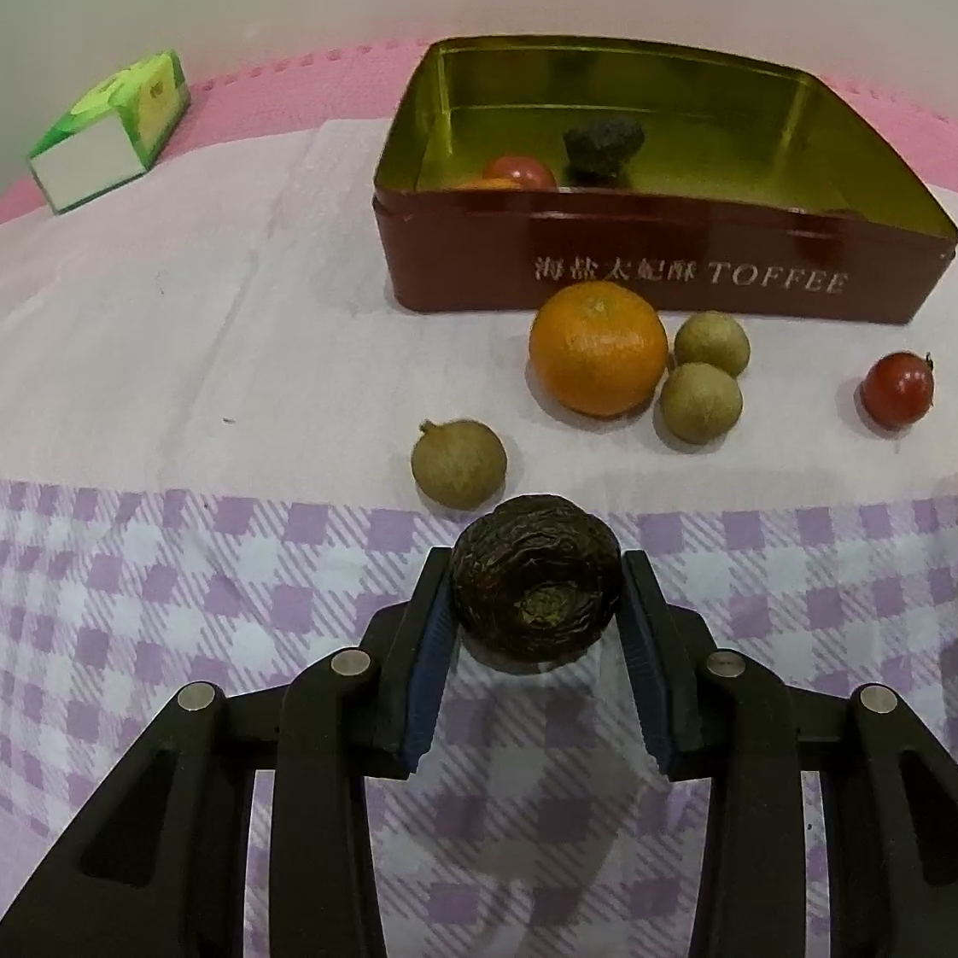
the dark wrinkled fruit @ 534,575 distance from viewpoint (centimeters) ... 10
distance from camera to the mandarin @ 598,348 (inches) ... 6
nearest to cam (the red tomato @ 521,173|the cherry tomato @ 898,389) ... cherry tomato
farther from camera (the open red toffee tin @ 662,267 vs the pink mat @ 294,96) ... pink mat
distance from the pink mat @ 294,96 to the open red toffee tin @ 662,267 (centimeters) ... 32
